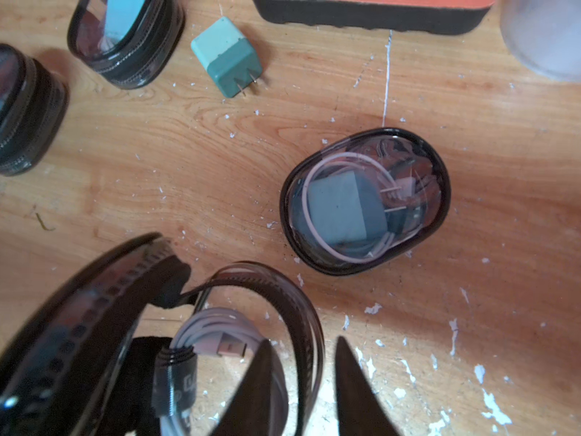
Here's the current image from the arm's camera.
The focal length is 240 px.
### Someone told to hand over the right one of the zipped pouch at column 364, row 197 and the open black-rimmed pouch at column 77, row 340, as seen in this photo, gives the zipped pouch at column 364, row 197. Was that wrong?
no

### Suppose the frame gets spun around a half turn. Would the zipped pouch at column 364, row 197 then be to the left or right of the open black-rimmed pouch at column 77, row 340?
left

